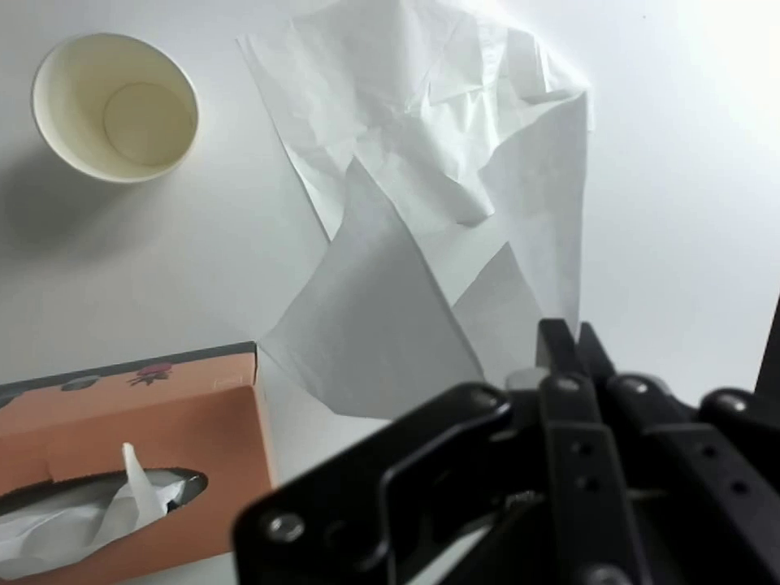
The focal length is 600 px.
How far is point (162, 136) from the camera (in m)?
0.45
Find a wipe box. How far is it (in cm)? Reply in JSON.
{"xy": [36, 431], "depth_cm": 35.9}
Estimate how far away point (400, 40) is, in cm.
48.9
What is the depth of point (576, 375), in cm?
13.3
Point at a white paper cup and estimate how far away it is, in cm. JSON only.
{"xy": [112, 92], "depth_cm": 43.4}
